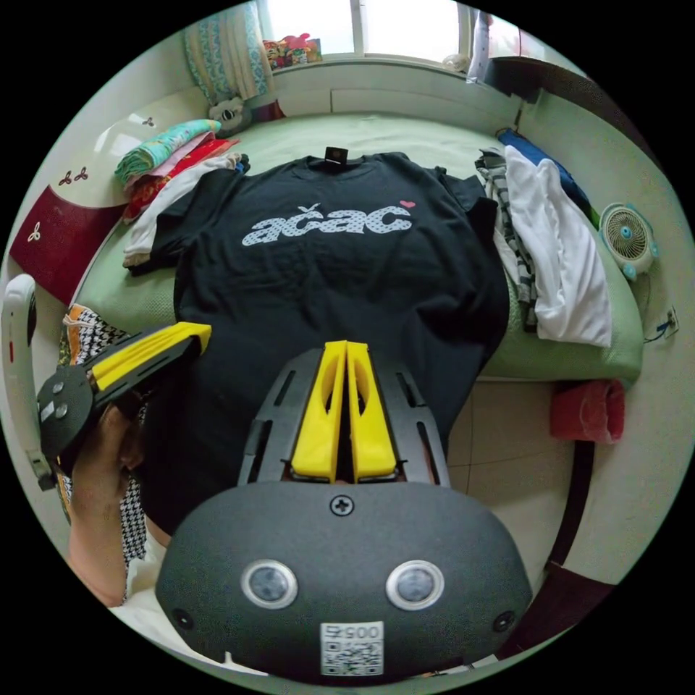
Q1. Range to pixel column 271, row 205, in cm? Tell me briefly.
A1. Pixel column 271, row 205 sits 41.1 centimetres from the camera.

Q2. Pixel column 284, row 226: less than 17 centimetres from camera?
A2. No

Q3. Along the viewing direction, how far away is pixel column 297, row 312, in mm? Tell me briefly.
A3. From where the picture was taken, pixel column 297, row 312 is about 302 millimetres away.

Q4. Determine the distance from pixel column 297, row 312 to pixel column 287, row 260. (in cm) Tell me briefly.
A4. The distance from pixel column 297, row 312 to pixel column 287, row 260 is 11.5 centimetres.

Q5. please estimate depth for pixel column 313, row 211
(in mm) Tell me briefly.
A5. The depth of pixel column 313, row 211 is 385 millimetres.

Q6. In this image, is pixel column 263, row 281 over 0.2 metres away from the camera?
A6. Yes

